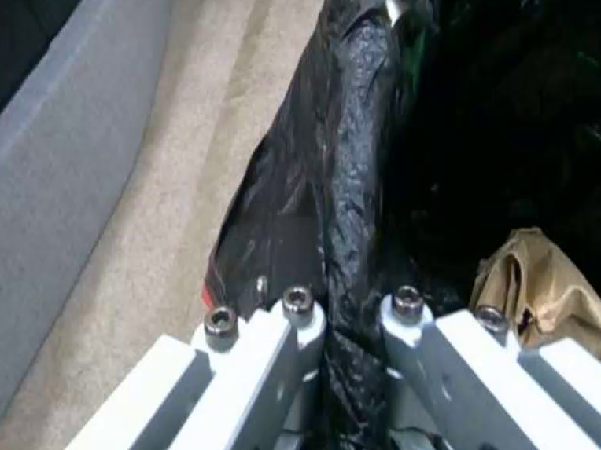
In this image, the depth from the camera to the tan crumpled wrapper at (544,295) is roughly 21.5 centimetres.
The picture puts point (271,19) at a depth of 80.5 centimetres.
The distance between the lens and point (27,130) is 43.1 centimetres.
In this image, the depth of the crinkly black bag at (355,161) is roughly 10.2 centimetres.
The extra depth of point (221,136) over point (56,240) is 15.7 centimetres.
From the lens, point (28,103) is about 44.2 centimetres away.
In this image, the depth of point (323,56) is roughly 12.1 centimetres.
